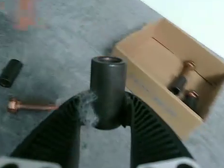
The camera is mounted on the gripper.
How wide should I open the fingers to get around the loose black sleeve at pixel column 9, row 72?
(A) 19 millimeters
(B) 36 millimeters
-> A
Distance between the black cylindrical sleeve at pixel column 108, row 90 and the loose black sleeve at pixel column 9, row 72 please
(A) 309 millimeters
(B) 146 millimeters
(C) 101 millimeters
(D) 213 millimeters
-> D
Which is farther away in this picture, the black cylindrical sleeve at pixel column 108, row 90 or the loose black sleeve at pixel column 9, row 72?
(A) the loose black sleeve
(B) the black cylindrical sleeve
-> A
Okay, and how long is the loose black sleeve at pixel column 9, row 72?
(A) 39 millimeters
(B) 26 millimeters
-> A
